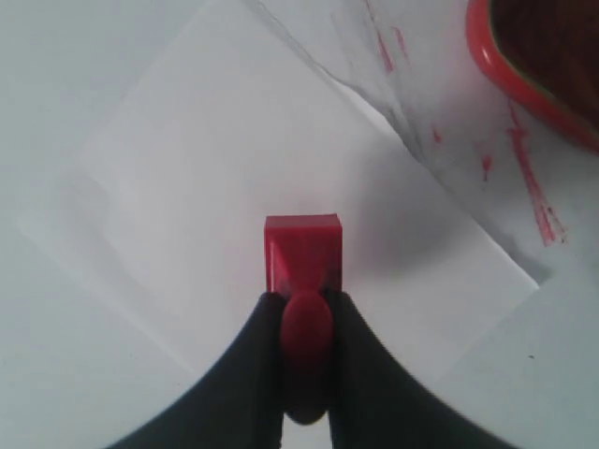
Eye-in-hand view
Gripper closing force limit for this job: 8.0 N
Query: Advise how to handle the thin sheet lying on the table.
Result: Pick it up gently by an edge so it doesn't crease or tear.
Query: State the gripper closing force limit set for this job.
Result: 8.0 N
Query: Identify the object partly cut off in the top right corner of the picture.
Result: It is a container with a shiny red rim and a dark reddish inside.
Query: Is the distance from the camera to the white paper seen at 280,167 greater than the distance to point 301,327? Yes or no?
Result: yes
Query: Compute the depth of the point seen at 303,253 in camera coordinates. Roughly is fine. Tell me briefly.
Result: 0.11 m.
Query: What depth would a depth sensor at the camera report for point 383,185? Roughly is fine. Tell me briefly.
Result: 0.15 m, roughly.
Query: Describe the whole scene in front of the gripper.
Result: A dark gripper reaches in from the bottom of the view with a red object at its fingers, above a white sheet of paper on a pale surface. Part of a red-rimmed container shows in a corner, and there are red smears on the surface near it.
